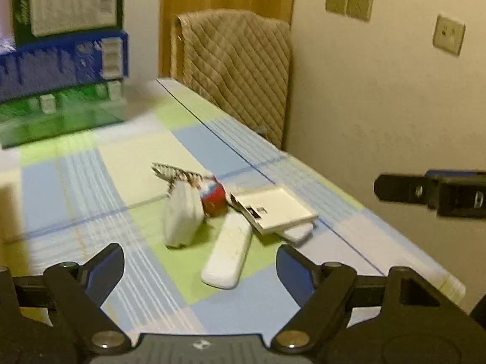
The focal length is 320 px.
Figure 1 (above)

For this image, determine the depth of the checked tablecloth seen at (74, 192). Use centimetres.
Estimated at 44.6 cm.
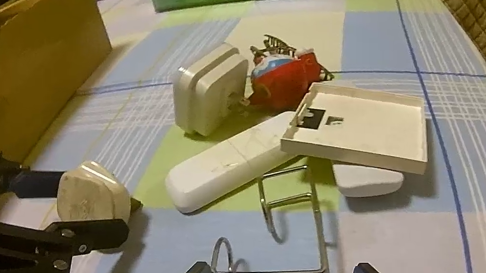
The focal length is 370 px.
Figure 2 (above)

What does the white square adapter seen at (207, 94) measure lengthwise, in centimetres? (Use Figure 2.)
Roughly 7.7 cm at its longest.
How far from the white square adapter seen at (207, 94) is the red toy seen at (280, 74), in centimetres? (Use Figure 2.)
Around 6.0 cm, point to point.
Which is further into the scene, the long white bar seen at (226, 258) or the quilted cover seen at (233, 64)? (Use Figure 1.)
The quilted cover is the farther one.
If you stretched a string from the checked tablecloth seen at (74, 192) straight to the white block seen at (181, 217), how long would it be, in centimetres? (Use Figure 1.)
About 19.9 cm, straight-line.
